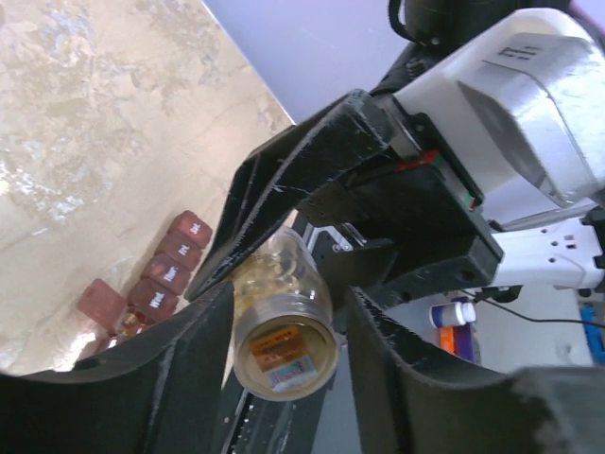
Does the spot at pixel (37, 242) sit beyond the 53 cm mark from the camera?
No
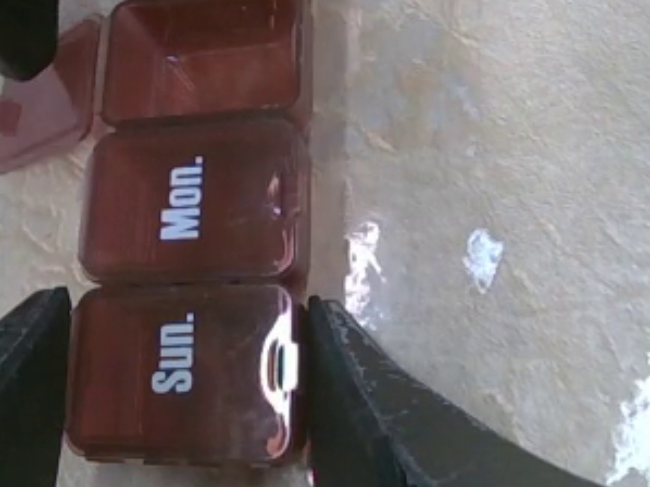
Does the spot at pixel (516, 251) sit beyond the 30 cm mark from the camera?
No
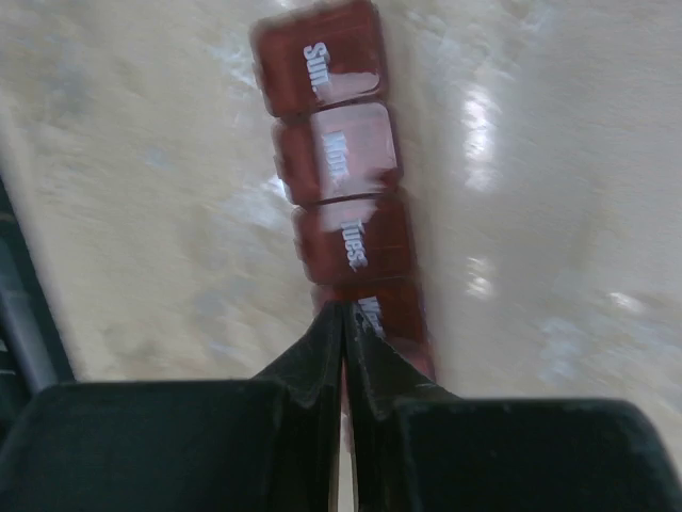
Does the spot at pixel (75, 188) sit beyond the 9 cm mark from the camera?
Yes
